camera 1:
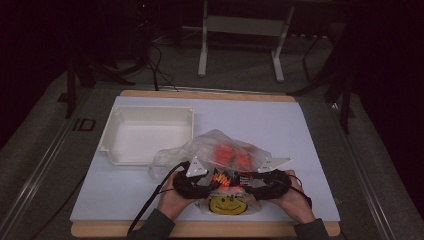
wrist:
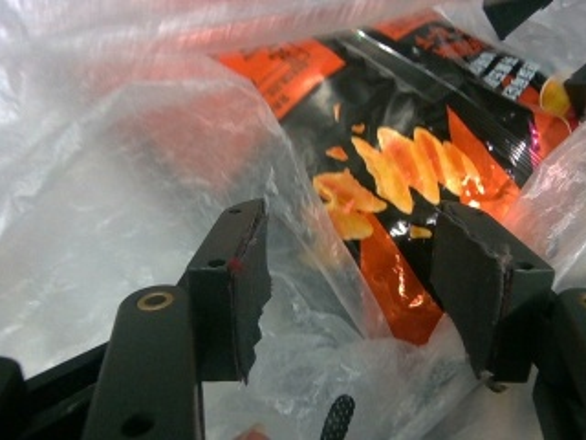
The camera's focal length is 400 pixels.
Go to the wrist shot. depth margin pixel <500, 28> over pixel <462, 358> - 81 millimetres
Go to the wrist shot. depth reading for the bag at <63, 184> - 174 millimetres
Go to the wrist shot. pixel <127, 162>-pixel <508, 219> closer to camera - pixel <508, 219>
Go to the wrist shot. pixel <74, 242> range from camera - 160 millimetres
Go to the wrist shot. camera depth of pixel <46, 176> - 175 millimetres
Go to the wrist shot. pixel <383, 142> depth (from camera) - 127 millimetres
